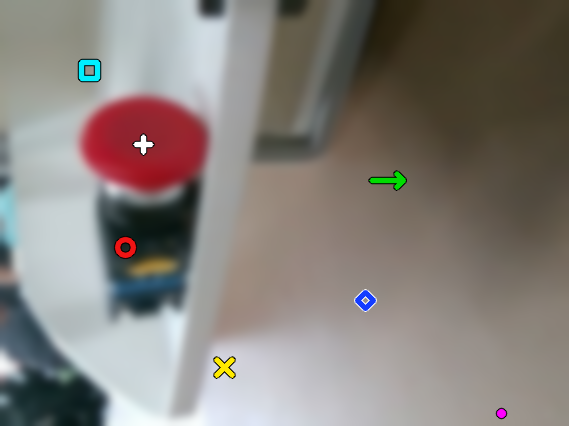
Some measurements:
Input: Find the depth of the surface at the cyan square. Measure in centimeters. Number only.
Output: 35.3
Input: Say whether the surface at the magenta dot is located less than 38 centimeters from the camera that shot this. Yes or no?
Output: yes
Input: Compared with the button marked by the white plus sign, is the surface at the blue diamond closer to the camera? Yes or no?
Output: no
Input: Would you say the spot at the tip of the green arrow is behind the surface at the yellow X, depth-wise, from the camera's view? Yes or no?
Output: no
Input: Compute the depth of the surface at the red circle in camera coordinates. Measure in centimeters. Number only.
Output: 20.0
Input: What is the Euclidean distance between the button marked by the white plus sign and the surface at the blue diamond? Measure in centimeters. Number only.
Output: 24.1
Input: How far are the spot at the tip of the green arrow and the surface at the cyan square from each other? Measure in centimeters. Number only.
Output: 18.4
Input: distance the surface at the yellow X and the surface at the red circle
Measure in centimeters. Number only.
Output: 47.9
